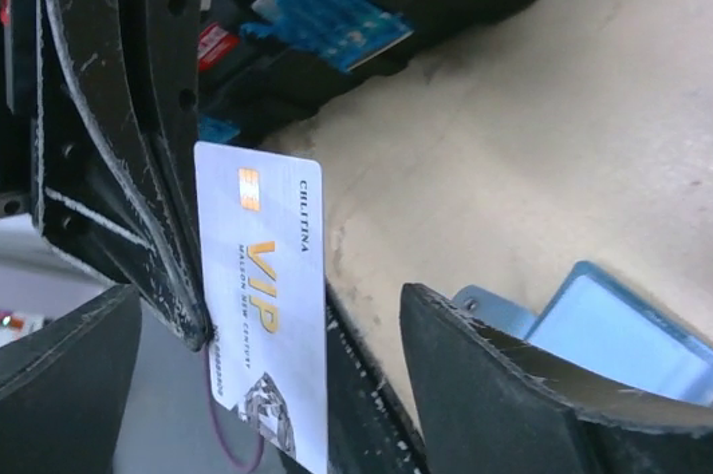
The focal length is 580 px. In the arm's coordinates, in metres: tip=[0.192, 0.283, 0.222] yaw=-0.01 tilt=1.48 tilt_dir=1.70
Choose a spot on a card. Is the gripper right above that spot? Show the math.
Card: at (257, 186)
Spot straight below the gripper: (283, 302)
Gap right in the picture ≈ 0.010 m, ignoring height (the point only appears left of the landing spot because of the viewpoint)
Gap up in the picture ≈ 0.025 m
Picture right, in the arm's axes = (cos(yaw), sin(yaw)) = (cos(-0.01), sin(-0.01)) = (1.000, -0.010)
Picture up, in the arm's axes = (-sin(yaw), cos(yaw)) = (0.010, 1.000)
Move = gap right × picture right + gap up × picture up = 0.010 × (1.000, -0.010) + 0.025 × (0.010, 1.000) = (0.010, 0.025) m
Goal = tip + move = (0.192, 0.283) + (0.010, 0.025) = (0.202, 0.308) m
Distance to move = √(0.010² + 0.025²) = 0.027 m
Lined up (within 0.02 m)? 0.027 ≥ 0.02, so no
